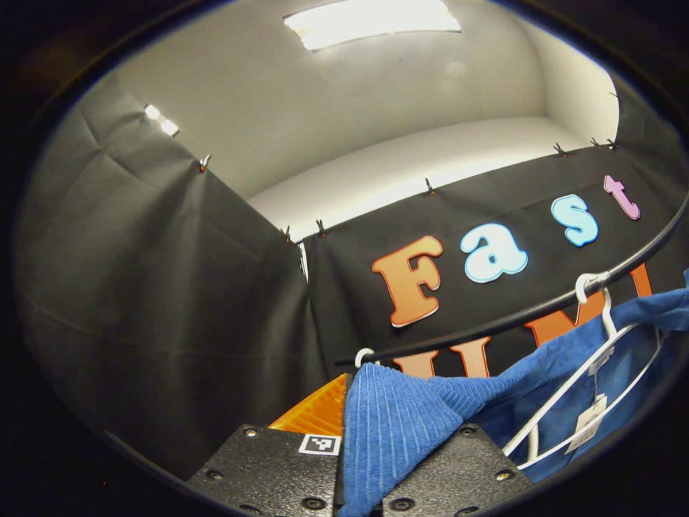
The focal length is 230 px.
1. Need depth of pixel 254,363 from the camera. Tell me briefly.
About 493 mm from the camera.
2. Checking: how far is pixel 215,338 from my camera right now? Tell me briefly.
Depth: 428 mm.
3. How much distance separates the camera from pixel 458,164? Tell me briefly.
Around 1425 mm.
4. Distance of pixel 274,360 from the lens? Tell me briefly.
Somewhere near 563 mm.
5. What's the 3D distance pixel 254,363 to pixel 254,105? Tell me briefly.
~1897 mm
